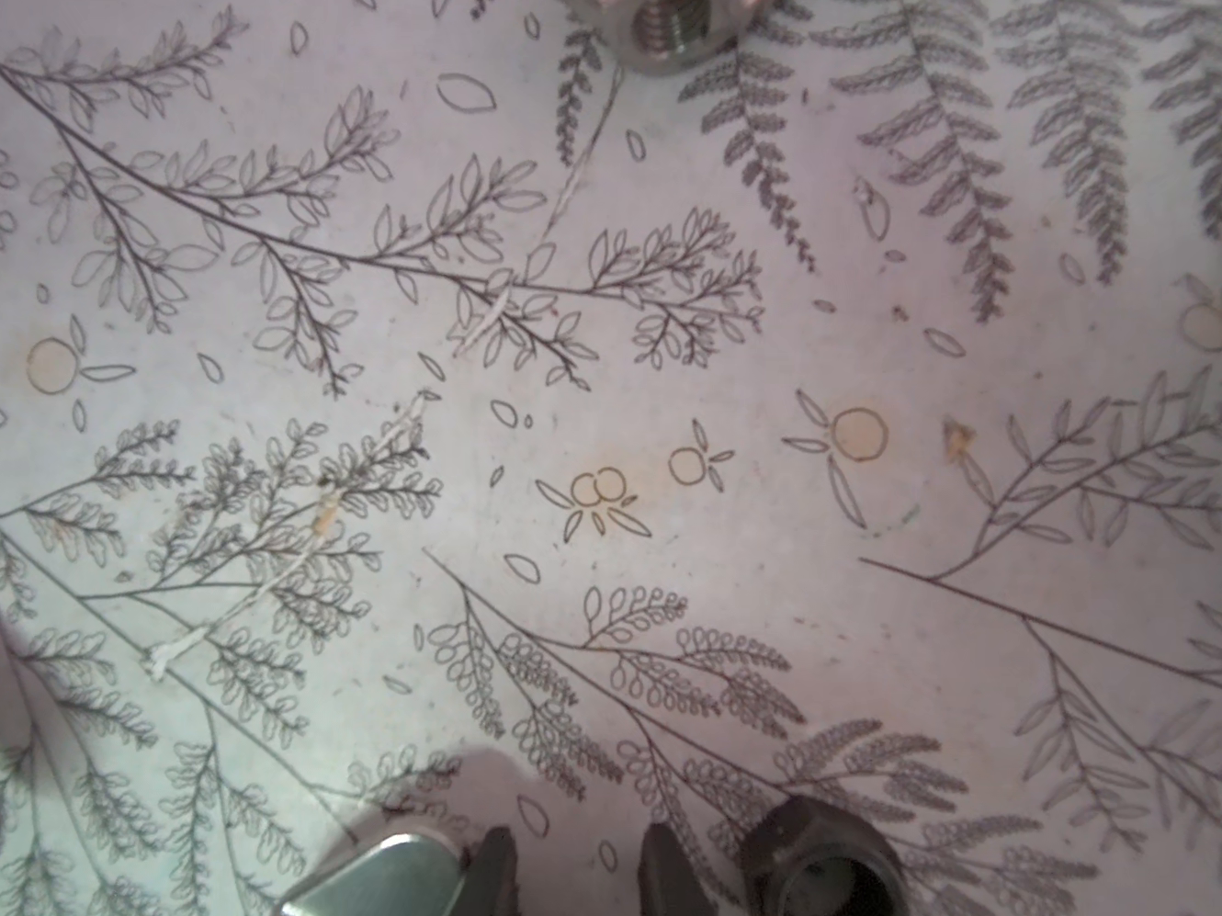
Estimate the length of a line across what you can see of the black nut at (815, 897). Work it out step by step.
Real size ≈ 2.1 cm
Opposite edges: (750, 912), (903, 878)
Size in the image = sqrt((903 - 750)^2 + (912 - 878)^2) = 157 px
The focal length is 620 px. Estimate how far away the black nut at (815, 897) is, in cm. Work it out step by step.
Depth = focal length * real size / size in the image = 620 * 2.1 / 157 = 8.3 cm
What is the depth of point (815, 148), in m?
0.101
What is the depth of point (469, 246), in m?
0.103
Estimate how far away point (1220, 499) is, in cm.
9.7
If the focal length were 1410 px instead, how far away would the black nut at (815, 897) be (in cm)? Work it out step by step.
Depth = focal length * real size / size in the image = 1410 * 2.1 / 157 = 18.9 cm
